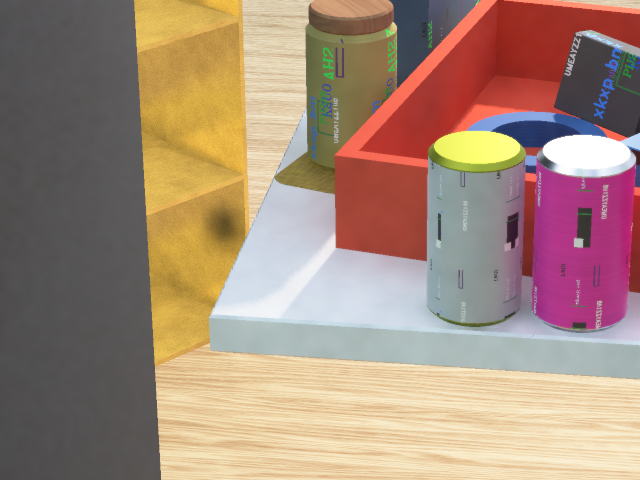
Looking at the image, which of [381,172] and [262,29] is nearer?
[381,172]

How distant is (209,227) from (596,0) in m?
1.58

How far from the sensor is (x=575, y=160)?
1.29 metres

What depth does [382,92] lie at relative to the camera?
1554 millimetres

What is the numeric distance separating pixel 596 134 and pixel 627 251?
0.920ft

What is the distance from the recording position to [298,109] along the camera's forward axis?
3.54 m

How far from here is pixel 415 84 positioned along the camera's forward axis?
1552mm

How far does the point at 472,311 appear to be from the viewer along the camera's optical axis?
52.26 inches

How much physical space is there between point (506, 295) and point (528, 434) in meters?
1.20

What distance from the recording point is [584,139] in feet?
4.33

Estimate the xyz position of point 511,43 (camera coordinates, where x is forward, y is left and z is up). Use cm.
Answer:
(175.6, -17.3, 17.8)

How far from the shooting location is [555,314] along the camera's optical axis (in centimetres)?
132.3

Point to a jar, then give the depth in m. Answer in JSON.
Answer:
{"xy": [346, 70], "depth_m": 1.537}

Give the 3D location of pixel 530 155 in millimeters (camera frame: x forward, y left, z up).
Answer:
(1602, -174, 70)

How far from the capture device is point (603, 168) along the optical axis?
4.185 feet

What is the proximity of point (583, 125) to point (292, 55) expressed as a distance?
224.2 cm

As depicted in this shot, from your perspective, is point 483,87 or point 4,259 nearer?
point 4,259
